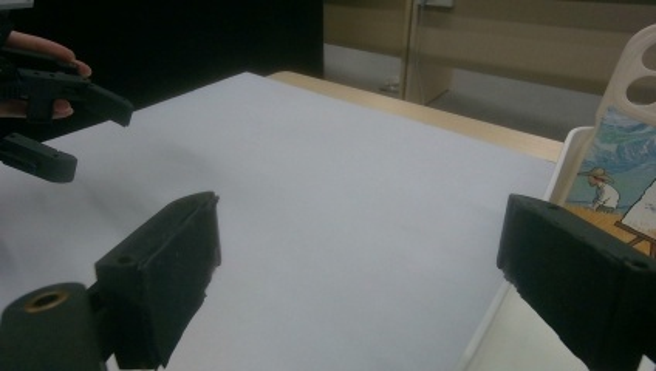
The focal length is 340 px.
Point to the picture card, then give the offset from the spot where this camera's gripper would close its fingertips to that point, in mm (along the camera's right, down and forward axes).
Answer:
(619, 163), offset (186, -22, 111)

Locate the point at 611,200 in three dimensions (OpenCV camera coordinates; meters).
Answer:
(0.194, 0.010, 0.228)

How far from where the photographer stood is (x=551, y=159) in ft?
1.357

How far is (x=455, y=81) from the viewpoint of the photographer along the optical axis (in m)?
2.258

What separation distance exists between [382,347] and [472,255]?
0.113 metres

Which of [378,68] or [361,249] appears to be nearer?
[361,249]

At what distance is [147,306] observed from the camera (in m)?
0.061

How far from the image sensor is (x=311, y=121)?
19.14 inches

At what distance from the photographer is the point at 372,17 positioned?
1.783 metres

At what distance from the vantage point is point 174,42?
1025mm

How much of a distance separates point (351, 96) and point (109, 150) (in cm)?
38.5

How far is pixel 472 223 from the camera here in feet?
1.007

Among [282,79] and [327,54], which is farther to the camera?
[327,54]

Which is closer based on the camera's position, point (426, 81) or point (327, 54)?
point (426, 81)

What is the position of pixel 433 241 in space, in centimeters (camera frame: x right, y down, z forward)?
(9.2, 4.9, 29.1)

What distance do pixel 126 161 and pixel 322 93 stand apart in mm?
344

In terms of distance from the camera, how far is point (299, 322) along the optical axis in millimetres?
234

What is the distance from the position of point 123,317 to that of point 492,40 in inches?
68.77
